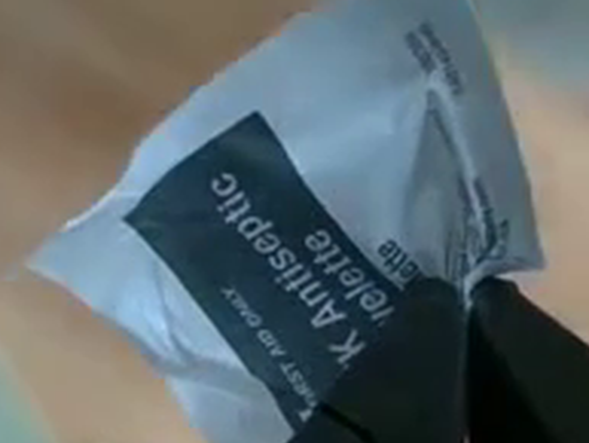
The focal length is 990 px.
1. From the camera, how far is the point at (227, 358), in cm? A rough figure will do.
11 cm from the camera.
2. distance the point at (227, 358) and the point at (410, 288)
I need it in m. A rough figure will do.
My estimate is 0.02 m.
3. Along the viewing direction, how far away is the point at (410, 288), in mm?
It's about 103 mm away.
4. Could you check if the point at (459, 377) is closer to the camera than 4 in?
Yep
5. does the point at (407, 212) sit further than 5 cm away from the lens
Yep
